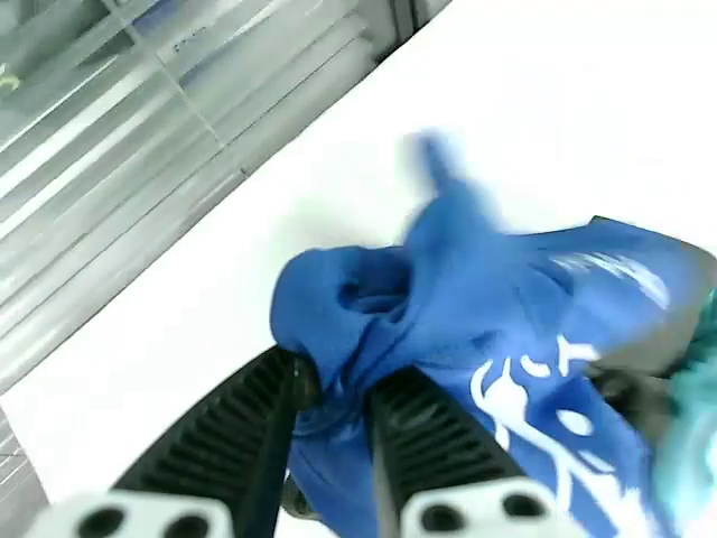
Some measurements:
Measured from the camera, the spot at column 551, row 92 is 0.34 m away.
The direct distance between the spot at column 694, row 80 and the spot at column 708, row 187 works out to 0.08 m.
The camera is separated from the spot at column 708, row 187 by 0.30 m.
